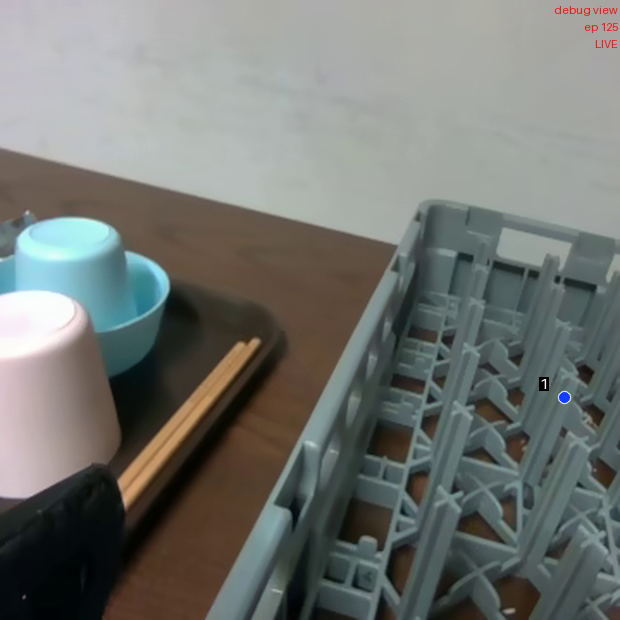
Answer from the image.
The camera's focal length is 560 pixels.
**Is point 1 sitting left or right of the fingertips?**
right

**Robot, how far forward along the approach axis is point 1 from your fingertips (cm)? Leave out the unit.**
19.7

